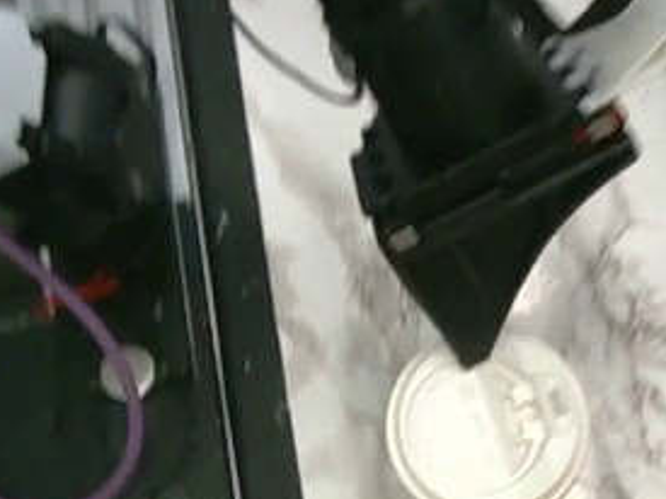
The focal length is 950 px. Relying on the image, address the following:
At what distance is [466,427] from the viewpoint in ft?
1.307

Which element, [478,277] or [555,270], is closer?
[478,277]

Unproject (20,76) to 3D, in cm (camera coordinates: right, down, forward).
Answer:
(-12.7, -7.0, 43.6)

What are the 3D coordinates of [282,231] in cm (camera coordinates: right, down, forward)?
(-2.8, -0.9, 57.0)

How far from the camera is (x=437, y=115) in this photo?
1.084 ft

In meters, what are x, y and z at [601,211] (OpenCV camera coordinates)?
(0.157, -0.023, 0.550)

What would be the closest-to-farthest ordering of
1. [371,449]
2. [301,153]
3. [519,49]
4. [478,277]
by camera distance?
[519,49] < [478,277] < [371,449] < [301,153]

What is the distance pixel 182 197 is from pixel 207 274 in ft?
0.160

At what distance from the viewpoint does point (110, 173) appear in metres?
0.457

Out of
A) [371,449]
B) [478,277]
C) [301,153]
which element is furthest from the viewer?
[301,153]

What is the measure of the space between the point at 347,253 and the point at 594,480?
191 mm

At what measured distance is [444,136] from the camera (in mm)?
335

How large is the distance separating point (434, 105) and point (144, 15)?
34.9 centimetres

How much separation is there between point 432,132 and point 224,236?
264 millimetres

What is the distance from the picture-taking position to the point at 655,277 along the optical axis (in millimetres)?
533

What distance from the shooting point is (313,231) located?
22.36 inches

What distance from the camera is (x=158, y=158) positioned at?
586 millimetres

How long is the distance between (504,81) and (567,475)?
0.165m

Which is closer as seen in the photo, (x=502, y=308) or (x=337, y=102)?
(x=502, y=308)

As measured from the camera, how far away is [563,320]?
530 millimetres

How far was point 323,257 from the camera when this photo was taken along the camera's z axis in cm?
56.2

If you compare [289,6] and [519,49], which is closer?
[519,49]

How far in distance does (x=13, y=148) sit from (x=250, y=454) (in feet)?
0.664
